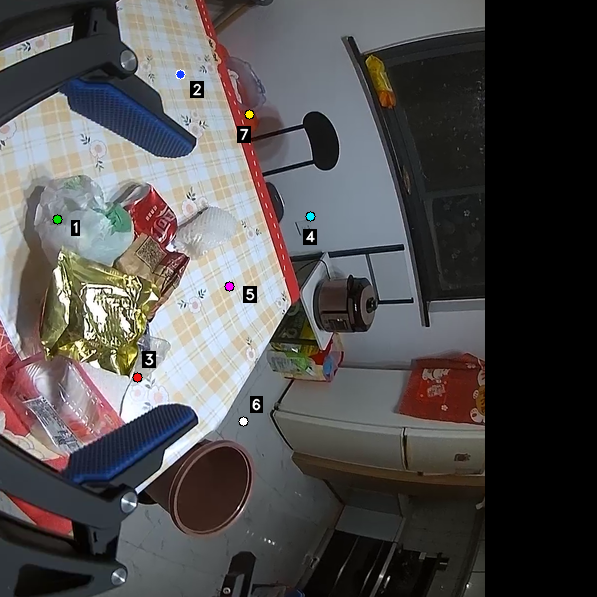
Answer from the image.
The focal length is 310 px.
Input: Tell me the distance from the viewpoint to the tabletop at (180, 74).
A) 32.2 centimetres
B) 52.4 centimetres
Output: B) 52.4 centimetres
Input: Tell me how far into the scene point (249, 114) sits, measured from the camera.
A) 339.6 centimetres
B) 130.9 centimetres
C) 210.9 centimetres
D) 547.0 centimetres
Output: B) 130.9 centimetres
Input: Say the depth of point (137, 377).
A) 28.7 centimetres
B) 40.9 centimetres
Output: B) 40.9 centimetres
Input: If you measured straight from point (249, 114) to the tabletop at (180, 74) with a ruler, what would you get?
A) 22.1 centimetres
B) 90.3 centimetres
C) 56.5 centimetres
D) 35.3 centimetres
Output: B) 90.3 centimetres
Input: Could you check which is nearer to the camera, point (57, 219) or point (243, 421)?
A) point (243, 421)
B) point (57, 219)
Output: B) point (57, 219)
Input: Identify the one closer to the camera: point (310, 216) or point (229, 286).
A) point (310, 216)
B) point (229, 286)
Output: B) point (229, 286)
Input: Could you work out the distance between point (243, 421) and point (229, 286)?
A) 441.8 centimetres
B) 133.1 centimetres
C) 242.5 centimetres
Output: B) 133.1 centimetres
